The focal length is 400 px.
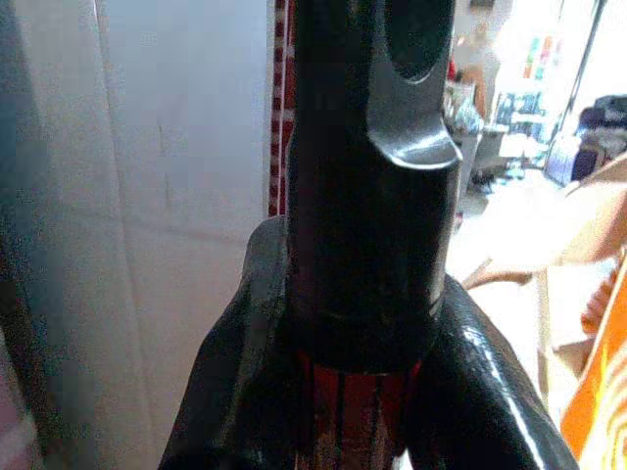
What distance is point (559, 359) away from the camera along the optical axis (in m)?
0.90

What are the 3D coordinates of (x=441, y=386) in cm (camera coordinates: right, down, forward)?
(1.9, 2.3, 5.9)

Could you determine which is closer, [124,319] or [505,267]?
[124,319]

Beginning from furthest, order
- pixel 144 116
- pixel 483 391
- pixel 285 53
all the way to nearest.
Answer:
1. pixel 144 116
2. pixel 285 53
3. pixel 483 391

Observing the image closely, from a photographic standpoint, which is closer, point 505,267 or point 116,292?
point 116,292

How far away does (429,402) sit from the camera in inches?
2.38

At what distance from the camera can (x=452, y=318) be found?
6.4cm

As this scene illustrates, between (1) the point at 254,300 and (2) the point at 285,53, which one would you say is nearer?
(1) the point at 254,300

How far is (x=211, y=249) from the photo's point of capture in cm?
43.0

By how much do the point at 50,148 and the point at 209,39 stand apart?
24.5cm

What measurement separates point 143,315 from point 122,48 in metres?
0.31

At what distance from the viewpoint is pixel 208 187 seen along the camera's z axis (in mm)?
403

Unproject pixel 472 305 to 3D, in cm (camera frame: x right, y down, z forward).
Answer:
(2.7, 1.3, 6.9)

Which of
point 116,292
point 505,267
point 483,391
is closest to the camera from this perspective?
point 483,391

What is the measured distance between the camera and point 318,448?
6.6cm

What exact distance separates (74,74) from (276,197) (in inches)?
9.78

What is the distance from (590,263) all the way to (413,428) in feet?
3.33

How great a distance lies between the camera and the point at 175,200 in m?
0.42

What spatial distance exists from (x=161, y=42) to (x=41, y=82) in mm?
162

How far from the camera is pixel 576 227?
84.5 cm

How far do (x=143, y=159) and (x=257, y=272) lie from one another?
1.294 ft

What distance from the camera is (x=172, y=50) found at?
0.36 m

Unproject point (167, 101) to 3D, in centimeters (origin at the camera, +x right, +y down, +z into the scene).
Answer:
(-14.4, -12.8, 38.5)
